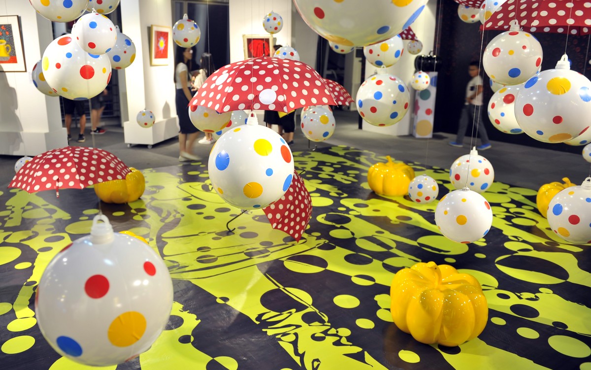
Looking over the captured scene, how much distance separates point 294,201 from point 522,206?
3.36m

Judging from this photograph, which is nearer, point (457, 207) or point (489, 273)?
point (457, 207)

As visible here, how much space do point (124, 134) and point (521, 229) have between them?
764 centimetres

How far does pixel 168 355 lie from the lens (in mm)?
2984

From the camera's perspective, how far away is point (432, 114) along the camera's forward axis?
10.5 meters

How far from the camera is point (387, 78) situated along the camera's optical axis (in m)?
3.80

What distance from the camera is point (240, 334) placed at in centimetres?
322

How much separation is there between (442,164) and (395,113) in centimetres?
485

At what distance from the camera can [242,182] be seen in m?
1.95

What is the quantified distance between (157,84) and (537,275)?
24.6ft

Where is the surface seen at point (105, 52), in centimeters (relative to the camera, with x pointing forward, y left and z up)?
(288, 111, 77)

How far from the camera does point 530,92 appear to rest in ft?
7.72

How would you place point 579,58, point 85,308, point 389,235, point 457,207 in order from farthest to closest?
point 579,58
point 389,235
point 457,207
point 85,308

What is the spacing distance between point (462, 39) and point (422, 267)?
873 centimetres

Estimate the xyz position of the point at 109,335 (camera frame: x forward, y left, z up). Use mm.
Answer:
(1259, 474, -382)

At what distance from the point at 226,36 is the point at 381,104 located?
10260mm

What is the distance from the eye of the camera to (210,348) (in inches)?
121

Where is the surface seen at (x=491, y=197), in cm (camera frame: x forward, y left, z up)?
(638, -253, -16)

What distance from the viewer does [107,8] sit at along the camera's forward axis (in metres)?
3.59

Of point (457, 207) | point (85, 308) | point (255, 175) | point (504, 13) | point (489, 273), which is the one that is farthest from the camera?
point (489, 273)

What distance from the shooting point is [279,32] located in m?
10.1

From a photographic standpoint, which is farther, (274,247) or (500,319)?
(274,247)

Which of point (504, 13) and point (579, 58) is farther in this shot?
point (579, 58)
